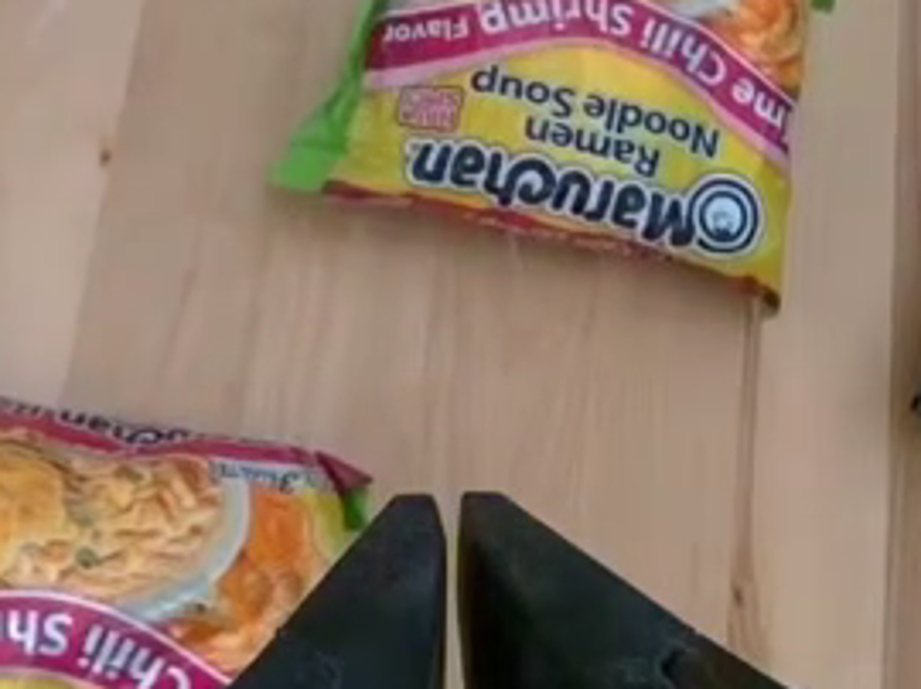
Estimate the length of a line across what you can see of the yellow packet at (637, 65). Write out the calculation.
Actual span ≈ 11.7 cm
Opposite edges: (370, 3), (791, 102)
Span in pixels = √((791 - 370)² + (102 - 3)²) = 432 px
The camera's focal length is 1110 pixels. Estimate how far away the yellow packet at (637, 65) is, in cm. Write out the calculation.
Depth = focal length × actual span / span in pixels = 1110 × 11.7 / 432 = 30.1 cm
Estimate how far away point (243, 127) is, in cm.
30.6
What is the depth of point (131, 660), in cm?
24.0
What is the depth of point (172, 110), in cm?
30.3
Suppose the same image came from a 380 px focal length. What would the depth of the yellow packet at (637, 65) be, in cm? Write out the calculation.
Depth = focal length × actual span / span in pixels = 380 × 11.7 / 432 = 10.3 cm
